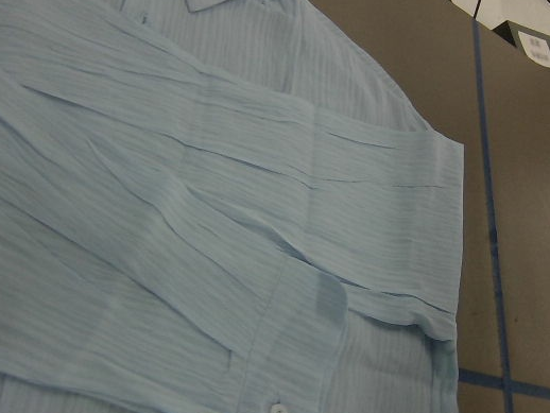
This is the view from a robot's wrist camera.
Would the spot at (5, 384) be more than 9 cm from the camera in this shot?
yes
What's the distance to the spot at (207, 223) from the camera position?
29.4 cm, roughly.
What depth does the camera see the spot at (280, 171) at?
Roughly 33.7 cm.
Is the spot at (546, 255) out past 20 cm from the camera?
yes
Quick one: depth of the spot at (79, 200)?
Roughly 25.5 cm.
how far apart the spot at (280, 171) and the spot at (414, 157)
Straight line: 13.7 cm.
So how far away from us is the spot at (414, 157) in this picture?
Looks like 41.4 cm.
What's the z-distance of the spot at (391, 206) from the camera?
I'd estimate 38.5 cm.
